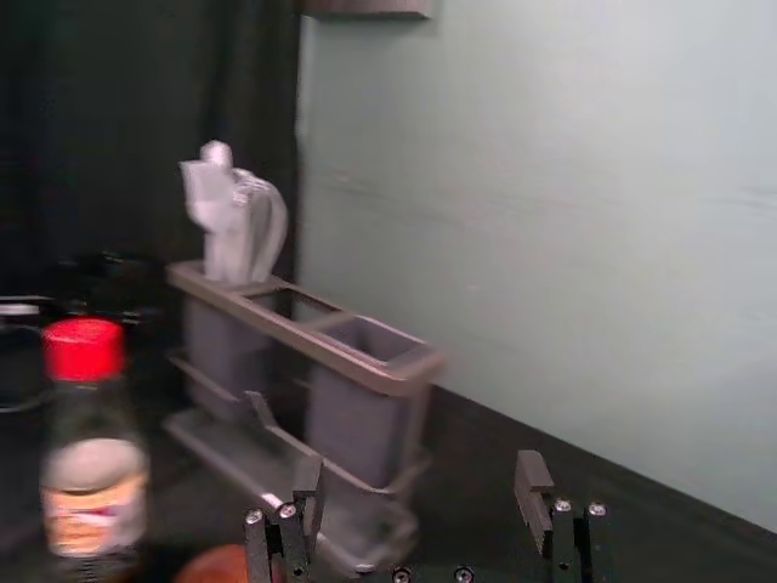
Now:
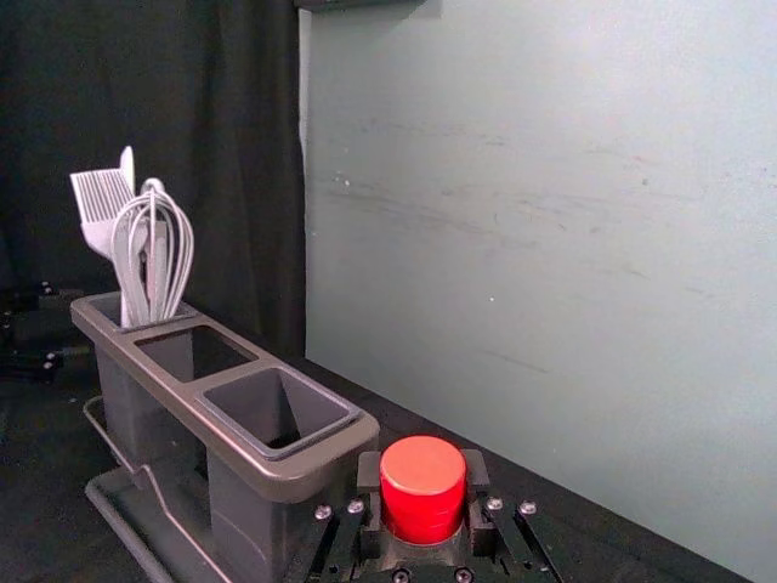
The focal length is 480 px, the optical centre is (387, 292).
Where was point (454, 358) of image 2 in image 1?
[437, 340]
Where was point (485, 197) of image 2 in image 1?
[471, 197]
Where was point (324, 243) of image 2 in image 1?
[318, 233]
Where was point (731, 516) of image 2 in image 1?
[666, 468]
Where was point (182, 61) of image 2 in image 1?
[197, 57]
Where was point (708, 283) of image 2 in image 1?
[655, 275]
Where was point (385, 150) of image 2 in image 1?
[381, 150]
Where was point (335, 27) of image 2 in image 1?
[339, 35]
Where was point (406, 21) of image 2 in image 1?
[406, 37]
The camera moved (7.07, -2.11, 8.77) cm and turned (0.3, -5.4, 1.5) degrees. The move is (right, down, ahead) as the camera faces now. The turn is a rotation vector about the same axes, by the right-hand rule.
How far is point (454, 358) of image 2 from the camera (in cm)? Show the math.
Same point in image 1: (437, 340)
Lens distortion: small
Without the rotation = (437, 340) rotated by (-0.3, 5.4, -1.5) degrees = (485, 341)
Disparity in x = 485 - 454 = 31 px
Pixels from centre = 485 - 387 = 98 px
Depth = (focal length * move right - pixels from centre * move ahead) / disparity = (480 * 7.07 - 98 * 8.77) / 31 = (3393.6 - 859.46) / 31 = 2534.14 / 31 = 81.7 cm
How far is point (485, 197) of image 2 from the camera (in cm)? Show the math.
Same point in image 1: (471, 197)
Lens distortion: small
Without the rotation = (471, 197) rotated by (-0.3, 5.4, -1.5) degrees = (516, 195)
Disparity in x = 516 - 485 = 31 px
Pixels from centre = 516 - 387 = 129 px
Depth = (focal length * move right - pixels from centre * move ahead) / disparity = (480 * 7.07 - 129 * 8.77) / 31 = (3393.6 - 1131.33) / 31 = 2262.27 / 31 = 73.0 cm
